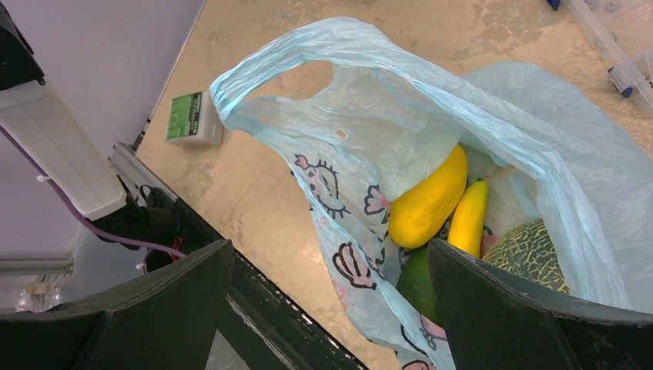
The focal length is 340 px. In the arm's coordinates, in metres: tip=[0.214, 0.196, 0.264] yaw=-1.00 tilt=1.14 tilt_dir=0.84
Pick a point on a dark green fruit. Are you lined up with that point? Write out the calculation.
Dark green fruit: at (420, 281)
Where the gripper would land if lowered straight down: (446, 263)
Gap right in the picture: about -0.018 m
Gap up in the picture: about -0.018 m
Picture right, in the arm's axes = (cos(yaw), sin(yaw)) = (cos(-1.00), sin(-1.00)) = (0.540, -0.841)
Picture up, in the arm's axes = (-sin(yaw), cos(yaw)) = (0.841, 0.540)
Move = gap right * picture right + gap up * picture up = -0.018 * (0.540, -0.841) + (-0.018) * (0.841, 0.540) = (-0.025, 0.005) m
Goal = tip + move = (0.214, 0.196) + (-0.025, 0.005) = (0.189, 0.201) m
Distance to move = sqrt((-0.025)^2 + 0.005^2) = 0.025 m
Lined up (within 0.02 m)? 0.025 >= 0.02, so no
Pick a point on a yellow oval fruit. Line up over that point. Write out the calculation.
Yellow oval fruit: at (428, 202)
Where the gripper would land if lowered straight down: (446, 263)
Gap right in the picture: about -0.002 m
Gap up in the picture: about 0.057 m
Picture right, in the arm's axes = (cos(yaw), sin(yaw)) = (cos(-1.00), sin(-1.00)) = (0.540, -0.841)
Picture up, in the arm's axes = (-sin(yaw), cos(yaw)) = (0.841, 0.540)
Move = gap right * picture right + gap up * picture up = -0.002 * (0.540, -0.841) + 0.057 * (0.841, 0.540) = (0.047, 0.032) m
Goal = tip + move = (0.214, 0.196) + (0.047, 0.032) = (0.261, 0.228) m
Distance to move = sqrt(0.047^2 + 0.032^2) = 0.057 m
Lined up to begin with (within 0.02 m)? 0.057 >= 0.02, so no
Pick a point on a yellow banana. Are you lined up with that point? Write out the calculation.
Yellow banana: at (470, 218)
Where the gripper would land if lowered straight down: (446, 263)
Gap right in the picture: about 0.032 m
Gap up in the picture: about 0.041 m
Picture right, in the arm's axes = (cos(yaw), sin(yaw)) = (cos(-1.00), sin(-1.00)) = (0.540, -0.841)
Picture up, in the arm's axes = (-sin(yaw), cos(yaw)) = (0.841, 0.540)
Move = gap right * picture right + gap up * picture up = 0.032 * (0.540, -0.841) + 0.041 * (0.841, 0.540) = (0.052, -0.005) m
Goal = tip + move = (0.214, 0.196) + (0.052, -0.005) = (0.266, 0.191) m
Distance to move = sqrt(0.052^2 + (-0.005)^2) = 0.052 m
Lined up (within 0.02 m)? 0.052 >= 0.02, so no
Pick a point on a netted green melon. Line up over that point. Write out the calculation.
Netted green melon: at (530, 253)
Where the gripper would land if lowered straight down: (446, 263)
Gap right in the picture: about 0.079 m
Gap up in the picture: about 0.003 m
Picture right, in the arm's axes = (cos(yaw), sin(yaw)) = (cos(-1.00), sin(-1.00)) = (0.540, -0.841)
Picture up, in the arm's axes = (-sin(yaw), cos(yaw)) = (0.841, 0.540)
Move = gap right * picture right + gap up * picture up = 0.079 * (0.540, -0.841) + 0.003 * (0.841, 0.540) = (0.045, -0.065) m
Goal = tip + move = (0.214, 0.196) + (0.045, -0.065) = (0.259, 0.131) m
Distance to move = sqrt(0.045^2 + (-0.065)^2) = 0.079 m
Lined up to begin with (within 0.02 m)? 0.079 >= 0.02, so no
